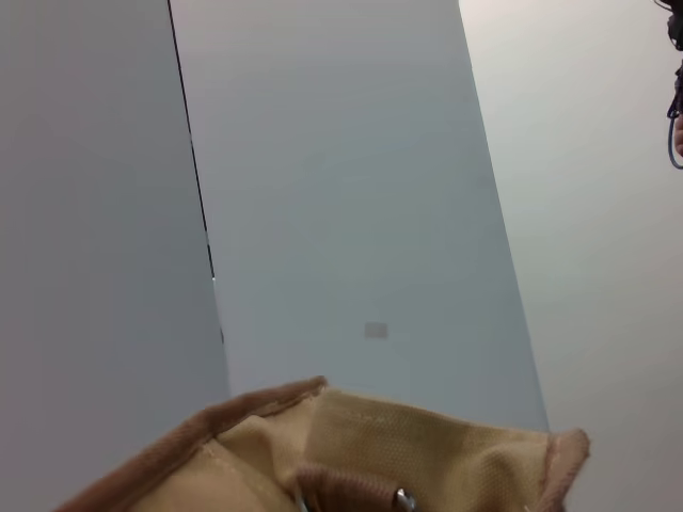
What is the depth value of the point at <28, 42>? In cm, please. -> Approx. 62.2 centimetres.
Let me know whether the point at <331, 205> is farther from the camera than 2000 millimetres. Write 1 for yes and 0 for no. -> 0
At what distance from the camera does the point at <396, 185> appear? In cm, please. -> Approx. 90.5 centimetres.
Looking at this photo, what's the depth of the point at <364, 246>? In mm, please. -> Approx. 877 millimetres.
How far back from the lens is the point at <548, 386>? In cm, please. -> Approx. 107.9 centimetres.
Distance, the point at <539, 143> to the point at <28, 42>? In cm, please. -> Approx. 77.1 centimetres.
